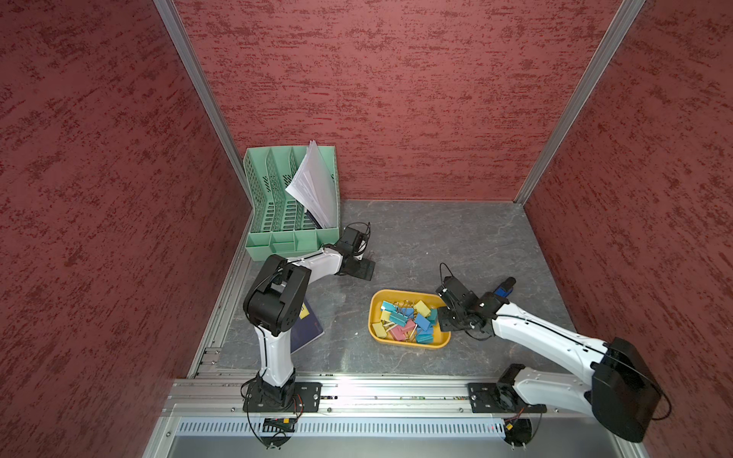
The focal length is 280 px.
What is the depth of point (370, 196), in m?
1.251
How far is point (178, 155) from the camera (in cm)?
78.5
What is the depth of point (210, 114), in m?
0.924
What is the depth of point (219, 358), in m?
0.822
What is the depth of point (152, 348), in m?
0.695
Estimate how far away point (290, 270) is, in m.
0.563
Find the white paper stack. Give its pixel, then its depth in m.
(314, 186), 0.961 m
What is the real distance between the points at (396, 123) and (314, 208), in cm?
41.7
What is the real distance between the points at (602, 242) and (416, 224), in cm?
60.5
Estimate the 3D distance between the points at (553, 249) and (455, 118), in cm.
61.9
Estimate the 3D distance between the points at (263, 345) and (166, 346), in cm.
38.8
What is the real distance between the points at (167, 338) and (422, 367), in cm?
71.1
